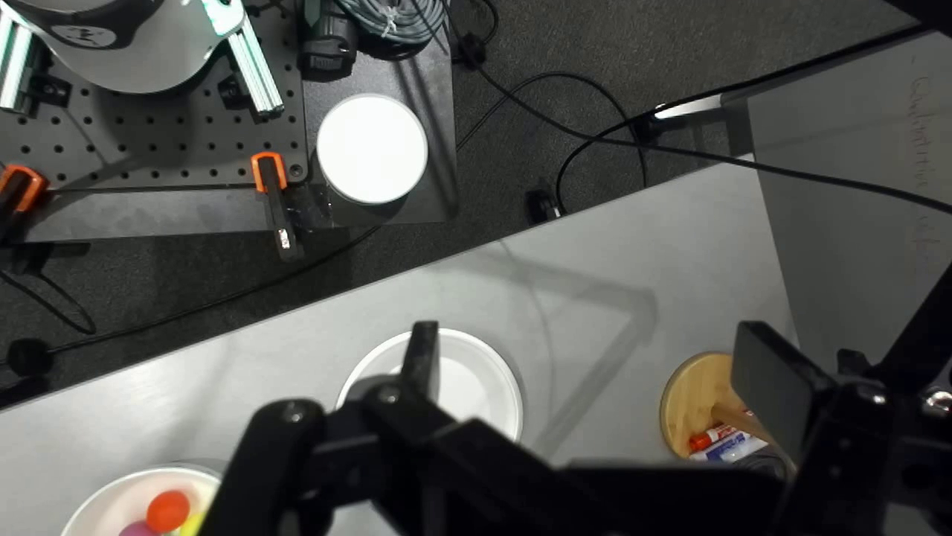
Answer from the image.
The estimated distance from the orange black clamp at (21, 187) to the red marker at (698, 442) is 0.806 metres.
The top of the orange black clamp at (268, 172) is 0.099 metres above the work surface.
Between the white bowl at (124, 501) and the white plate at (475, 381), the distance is 0.392 metres.
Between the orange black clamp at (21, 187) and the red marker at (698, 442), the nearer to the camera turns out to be the orange black clamp.
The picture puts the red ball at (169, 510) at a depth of 0.556 metres.
